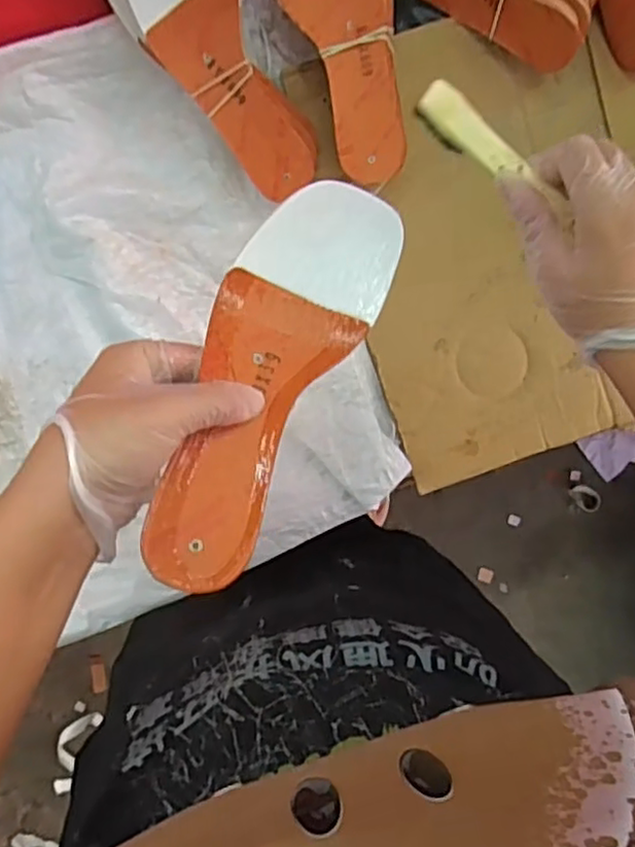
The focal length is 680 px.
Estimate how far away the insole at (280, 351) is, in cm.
37.0
